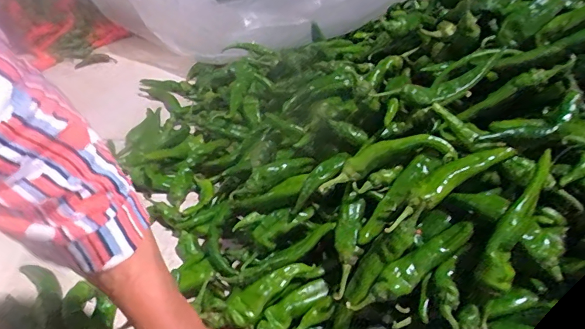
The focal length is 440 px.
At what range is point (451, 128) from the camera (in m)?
0.459

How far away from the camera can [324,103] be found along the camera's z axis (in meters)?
0.553

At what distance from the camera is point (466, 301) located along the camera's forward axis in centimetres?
37.9

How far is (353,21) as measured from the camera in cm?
95.6

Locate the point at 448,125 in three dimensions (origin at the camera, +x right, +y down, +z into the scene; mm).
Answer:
(164, -41, 463)

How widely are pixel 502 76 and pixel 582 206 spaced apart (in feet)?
0.504

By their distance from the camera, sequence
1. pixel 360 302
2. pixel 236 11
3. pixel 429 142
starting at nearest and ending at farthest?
pixel 360 302, pixel 429 142, pixel 236 11

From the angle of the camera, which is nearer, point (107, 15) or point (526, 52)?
point (526, 52)

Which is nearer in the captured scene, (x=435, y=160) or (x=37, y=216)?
(x=37, y=216)

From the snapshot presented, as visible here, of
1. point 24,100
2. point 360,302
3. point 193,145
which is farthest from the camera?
point 193,145

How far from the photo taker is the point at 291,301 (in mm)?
469

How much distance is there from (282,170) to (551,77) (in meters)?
0.310

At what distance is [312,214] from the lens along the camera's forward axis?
1.703ft

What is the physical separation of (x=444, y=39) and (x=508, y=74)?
101 millimetres

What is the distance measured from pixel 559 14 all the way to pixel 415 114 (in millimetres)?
207

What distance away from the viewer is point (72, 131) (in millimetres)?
298

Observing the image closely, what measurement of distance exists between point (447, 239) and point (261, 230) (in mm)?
212

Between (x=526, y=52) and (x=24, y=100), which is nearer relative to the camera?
(x=24, y=100)

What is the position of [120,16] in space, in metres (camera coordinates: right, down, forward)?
(-0.442, -0.380, 1.130)

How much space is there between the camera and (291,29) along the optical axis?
85.6 cm

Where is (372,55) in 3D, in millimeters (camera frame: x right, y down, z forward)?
(118, -160, 648)

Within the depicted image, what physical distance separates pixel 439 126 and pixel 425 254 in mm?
150

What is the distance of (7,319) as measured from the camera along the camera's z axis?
522 mm
